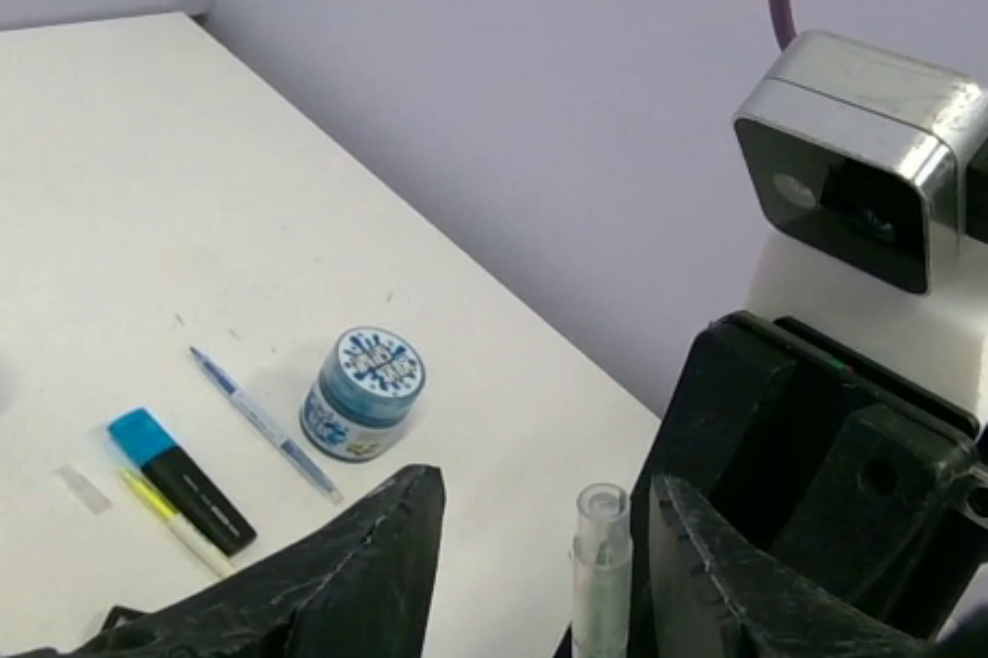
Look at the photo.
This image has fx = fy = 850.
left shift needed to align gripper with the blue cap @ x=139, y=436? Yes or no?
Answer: Yes
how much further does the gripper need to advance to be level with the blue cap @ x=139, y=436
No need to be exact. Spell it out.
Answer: Twenty-one centimetres
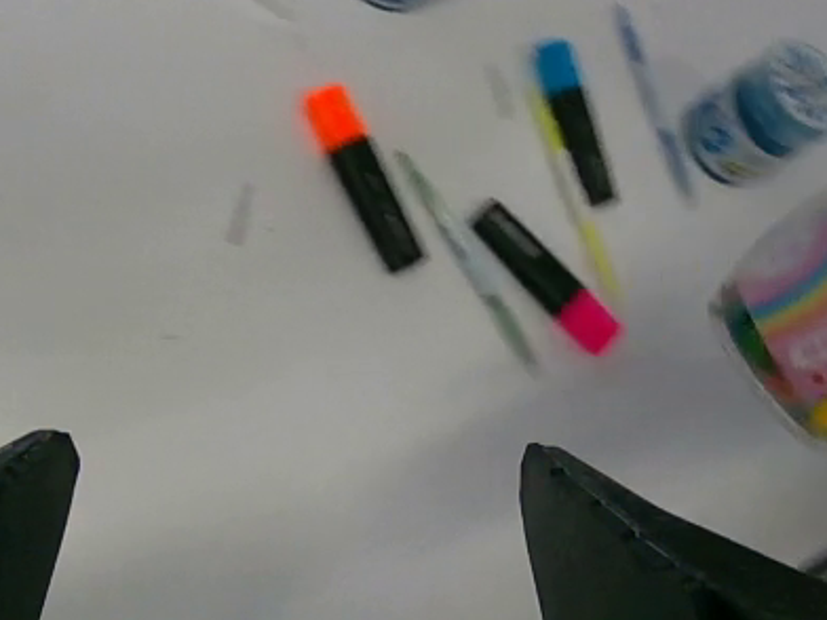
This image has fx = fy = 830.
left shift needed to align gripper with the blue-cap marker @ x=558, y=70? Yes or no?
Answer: No
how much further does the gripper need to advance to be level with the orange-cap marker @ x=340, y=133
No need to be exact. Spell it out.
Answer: Twenty-eight centimetres
